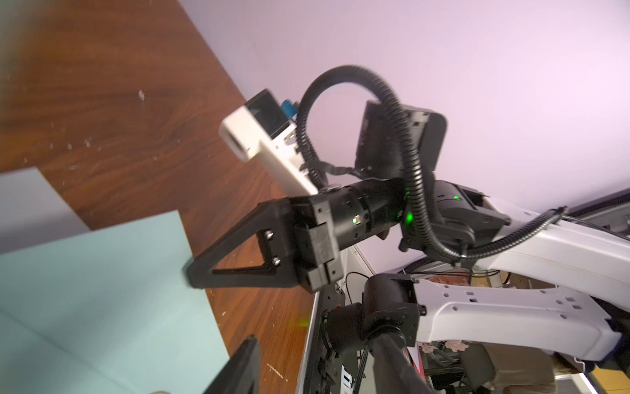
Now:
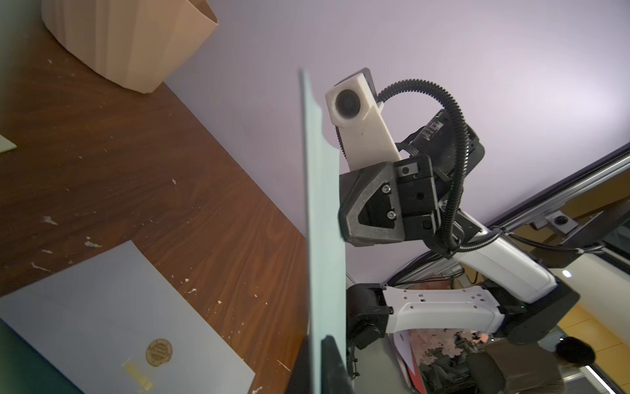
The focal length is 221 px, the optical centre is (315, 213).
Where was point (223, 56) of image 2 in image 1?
out of view
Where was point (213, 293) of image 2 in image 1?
hidden
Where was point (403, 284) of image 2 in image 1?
[422, 274]
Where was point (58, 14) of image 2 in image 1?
out of view
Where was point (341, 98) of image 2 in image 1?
moved
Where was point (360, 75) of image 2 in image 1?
moved
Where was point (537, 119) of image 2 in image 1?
out of view
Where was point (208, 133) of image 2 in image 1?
[207, 47]
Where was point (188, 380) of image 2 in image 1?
out of view
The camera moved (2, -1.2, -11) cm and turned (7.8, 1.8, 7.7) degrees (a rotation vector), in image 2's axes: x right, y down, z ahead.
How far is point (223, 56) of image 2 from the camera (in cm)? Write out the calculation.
In image 1: out of view, so can't triangulate
Depth by eye: about 48.2 cm
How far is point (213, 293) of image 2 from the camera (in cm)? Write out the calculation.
In image 1: hidden, so can't triangulate
Depth by eye: about 30.1 cm
